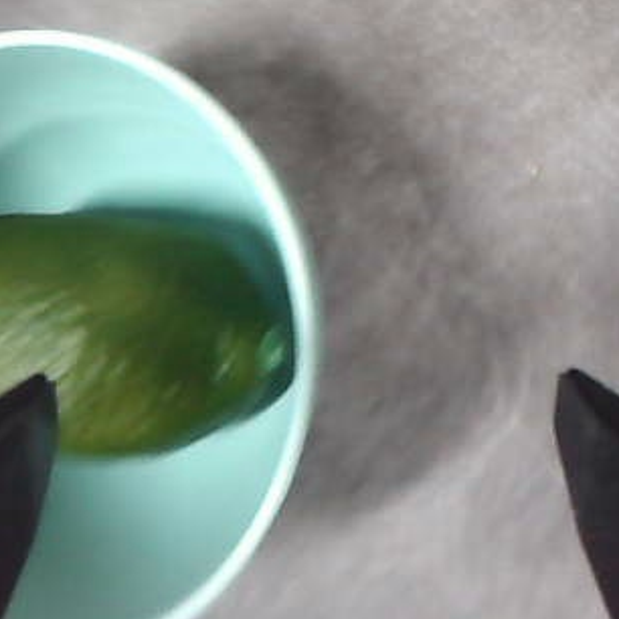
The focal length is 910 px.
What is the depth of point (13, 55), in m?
0.187
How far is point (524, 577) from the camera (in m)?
0.200
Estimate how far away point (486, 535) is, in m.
0.203
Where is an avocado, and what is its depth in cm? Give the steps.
Position in the image: (75, 332)
Edge pixels: (92, 213), (92, 458)
Apparent size = 458 - 213 = 245 px
Actual size ≈ 5.1 cm
Distance = focal length * actual size / apparent size = 910 * 5.1 / 245 = 18.9 cm
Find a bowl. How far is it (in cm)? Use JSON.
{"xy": [43, 116], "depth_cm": 21.2}
